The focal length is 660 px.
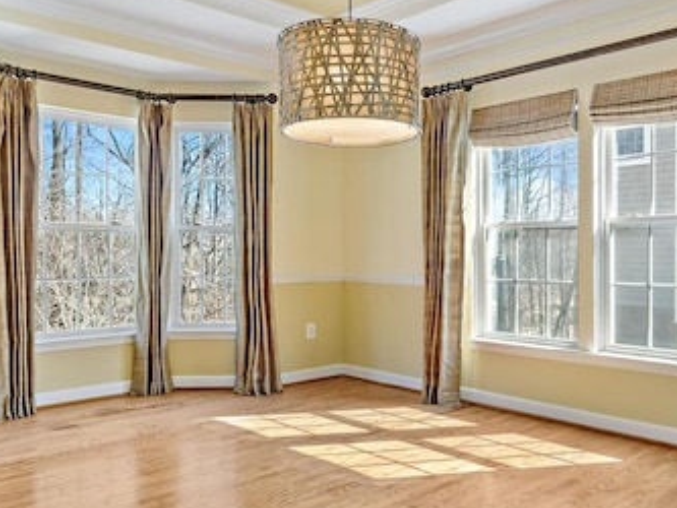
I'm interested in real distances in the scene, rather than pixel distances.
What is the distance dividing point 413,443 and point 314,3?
294 centimetres

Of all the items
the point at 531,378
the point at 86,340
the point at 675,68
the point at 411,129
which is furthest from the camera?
the point at 86,340

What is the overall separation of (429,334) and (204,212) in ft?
7.03

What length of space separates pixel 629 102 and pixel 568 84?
515 millimetres

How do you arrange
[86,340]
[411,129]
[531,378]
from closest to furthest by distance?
1. [411,129]
2. [531,378]
3. [86,340]

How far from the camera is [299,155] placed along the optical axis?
5748mm

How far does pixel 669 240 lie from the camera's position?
3.67 metres

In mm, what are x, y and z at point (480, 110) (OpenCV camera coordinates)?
(1037, -1029, 4650)

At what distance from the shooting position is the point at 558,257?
4.30m

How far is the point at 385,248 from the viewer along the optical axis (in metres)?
5.61

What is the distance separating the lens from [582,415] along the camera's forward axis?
406cm

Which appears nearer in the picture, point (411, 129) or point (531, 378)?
point (411, 129)

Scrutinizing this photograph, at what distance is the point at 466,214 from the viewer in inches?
186

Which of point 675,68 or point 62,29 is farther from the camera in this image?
point 62,29

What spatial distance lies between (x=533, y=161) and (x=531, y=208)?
33cm

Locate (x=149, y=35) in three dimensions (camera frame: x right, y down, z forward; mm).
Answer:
(-1287, -1523, 4841)

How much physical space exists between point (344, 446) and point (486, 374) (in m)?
1.32

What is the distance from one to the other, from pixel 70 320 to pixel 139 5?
2358mm

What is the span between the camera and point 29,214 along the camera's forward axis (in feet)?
15.9

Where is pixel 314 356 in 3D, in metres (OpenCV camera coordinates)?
(-0.19, 0.91, 5.89)

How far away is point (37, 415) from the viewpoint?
4831 mm

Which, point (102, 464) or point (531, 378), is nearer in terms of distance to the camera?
point (102, 464)

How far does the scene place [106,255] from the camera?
5.41 metres
